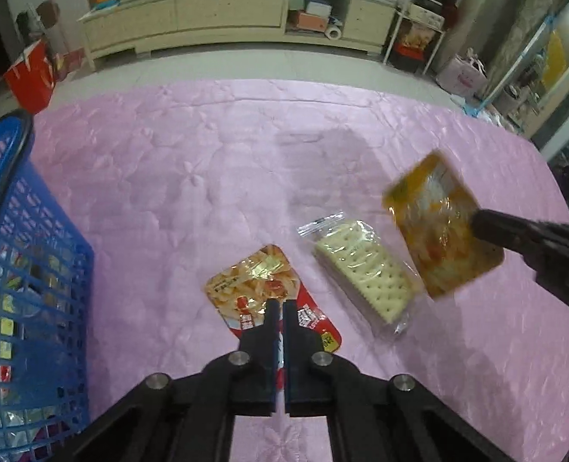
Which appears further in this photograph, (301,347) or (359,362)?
(359,362)

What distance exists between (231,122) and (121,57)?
5.012ft

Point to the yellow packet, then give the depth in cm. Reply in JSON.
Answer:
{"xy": [441, 225], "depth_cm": 15.5}

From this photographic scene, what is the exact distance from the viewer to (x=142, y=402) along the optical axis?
2.05 inches

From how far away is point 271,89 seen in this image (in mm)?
295

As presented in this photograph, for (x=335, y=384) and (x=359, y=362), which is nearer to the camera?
(x=335, y=384)

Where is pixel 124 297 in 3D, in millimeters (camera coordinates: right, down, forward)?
(-121, 50, 168)

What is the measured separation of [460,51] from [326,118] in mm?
1597

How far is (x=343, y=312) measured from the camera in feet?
0.604

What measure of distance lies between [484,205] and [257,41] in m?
1.392

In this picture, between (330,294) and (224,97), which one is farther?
(224,97)

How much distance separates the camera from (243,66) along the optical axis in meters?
1.056

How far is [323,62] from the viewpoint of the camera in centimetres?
115.7

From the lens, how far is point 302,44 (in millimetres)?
1230

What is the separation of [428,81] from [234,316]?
5.728 ft

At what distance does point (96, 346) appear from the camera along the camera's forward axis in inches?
5.78

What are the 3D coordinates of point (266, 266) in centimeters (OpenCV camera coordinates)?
(-1.3, 2.5, 19.0)

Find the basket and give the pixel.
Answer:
(18, 249)

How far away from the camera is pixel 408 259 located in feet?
0.683
